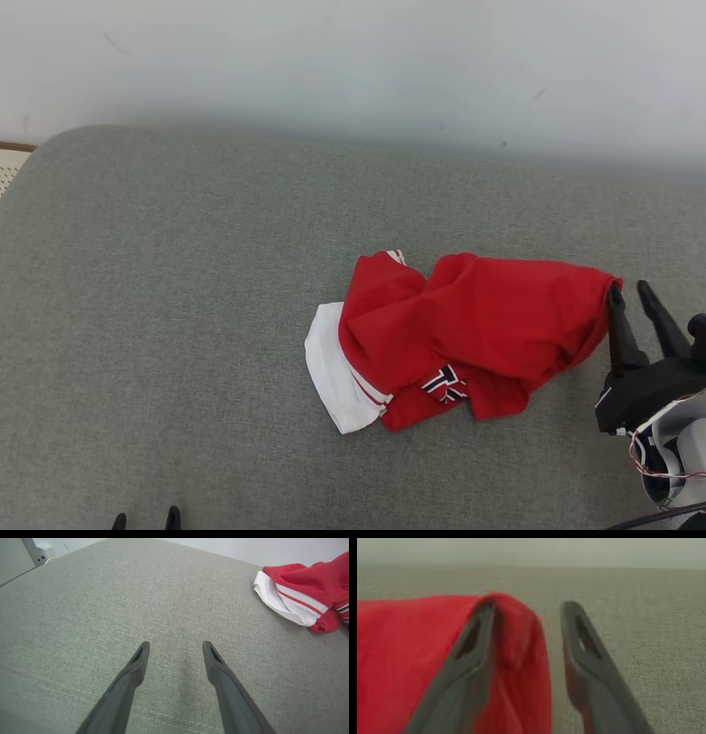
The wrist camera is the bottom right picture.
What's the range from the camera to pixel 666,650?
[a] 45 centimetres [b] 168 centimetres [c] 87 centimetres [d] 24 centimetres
d
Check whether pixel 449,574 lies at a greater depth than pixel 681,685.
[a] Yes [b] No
a
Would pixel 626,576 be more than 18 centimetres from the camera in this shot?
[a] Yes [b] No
a
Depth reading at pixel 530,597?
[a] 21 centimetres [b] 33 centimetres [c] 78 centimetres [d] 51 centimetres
b
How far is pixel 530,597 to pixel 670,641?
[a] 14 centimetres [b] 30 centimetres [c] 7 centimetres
a
